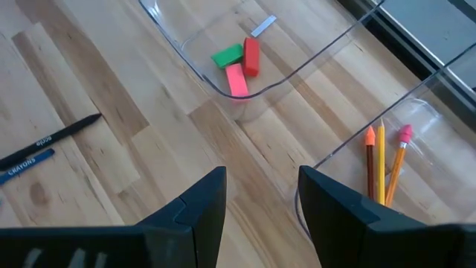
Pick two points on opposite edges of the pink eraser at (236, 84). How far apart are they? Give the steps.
Actual size ~ 4.4 cm
Edges: (232, 65), (240, 96)
Apparent size = sqrt((240 - 232)**2 + (96 - 65)**2) = 32 px
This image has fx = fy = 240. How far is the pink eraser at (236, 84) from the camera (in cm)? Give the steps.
Distance from the camera = focal length * actual size / apparent size = 240 * 4.4 / 32 = 33.0 cm
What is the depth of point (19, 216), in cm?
28.2
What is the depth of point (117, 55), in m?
0.338
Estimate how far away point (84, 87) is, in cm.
32.5
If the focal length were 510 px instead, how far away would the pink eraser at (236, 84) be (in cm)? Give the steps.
Distance from the camera = focal length * actual size / apparent size = 510 * 4.4 / 32 = 70.1 cm
